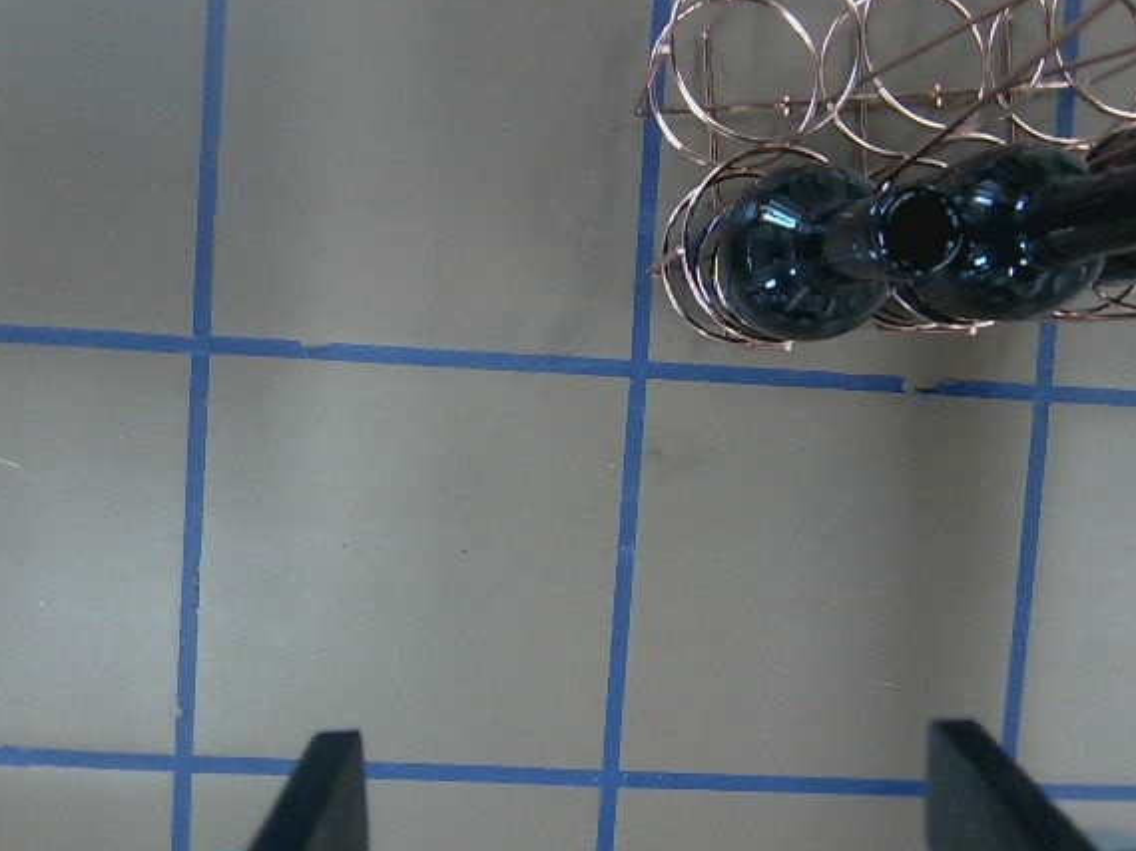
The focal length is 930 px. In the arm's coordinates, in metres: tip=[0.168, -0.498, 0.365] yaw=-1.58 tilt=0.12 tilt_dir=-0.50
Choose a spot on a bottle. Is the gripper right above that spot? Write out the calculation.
Bottle: at (808, 258)
Where the gripper would land: (558, 502)
Offset right in the image ≈ 0.087 m
Offset up in the image ≈ 0.110 m
Image right, in the arm's axes = (cos(yaw), sin(yaw)) = (cos(-1.58), sin(-1.58)) = (-0.009, -1.000)
Image up, in the arm's axes = (-sin(yaw), cos(yaw)) = (1.000, -0.009)
Move = offset right × image right + offset up × image up = 0.087 × (-0.009, -1.000) + 0.110 × (1.000, -0.009) = (0.109, -0.088) m
Target = tip + move = (0.168, -0.498) + (0.109, -0.088) = (0.277, -0.586) m
Length of the move = √(0.109² + (-0.088)²) = 0.140 m
Lined up (within 0.02 m)? 0.140 ≥ 0.02, so no
